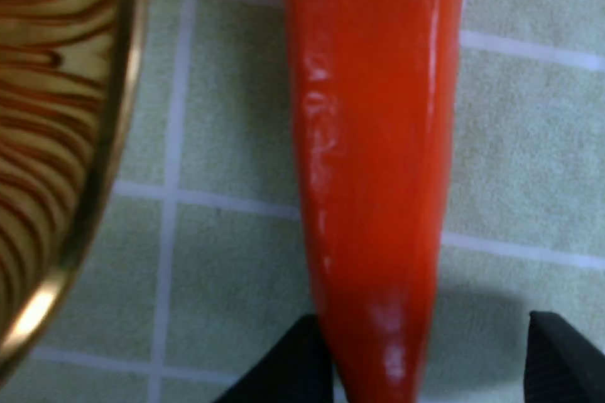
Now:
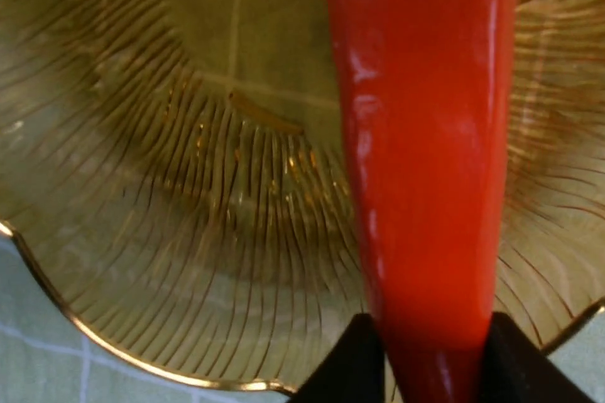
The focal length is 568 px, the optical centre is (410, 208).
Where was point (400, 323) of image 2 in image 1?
moved
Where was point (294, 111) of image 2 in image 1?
out of view
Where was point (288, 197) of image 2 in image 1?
out of view
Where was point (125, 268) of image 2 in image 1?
out of view
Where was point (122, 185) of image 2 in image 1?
out of view
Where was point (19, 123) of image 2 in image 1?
out of view
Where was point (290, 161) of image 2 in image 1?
out of view
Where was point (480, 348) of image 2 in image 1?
on the gripper
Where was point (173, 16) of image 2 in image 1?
out of view
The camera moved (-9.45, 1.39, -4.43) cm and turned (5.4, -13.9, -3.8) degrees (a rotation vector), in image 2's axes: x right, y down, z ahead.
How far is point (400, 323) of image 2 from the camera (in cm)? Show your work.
Match in image 1: it moved, so can't triangulate
Depth by eye: about 10.0 cm
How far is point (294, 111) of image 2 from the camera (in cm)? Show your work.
Match in image 1: out of view, so can't triangulate
Depth by eye: about 18.3 cm
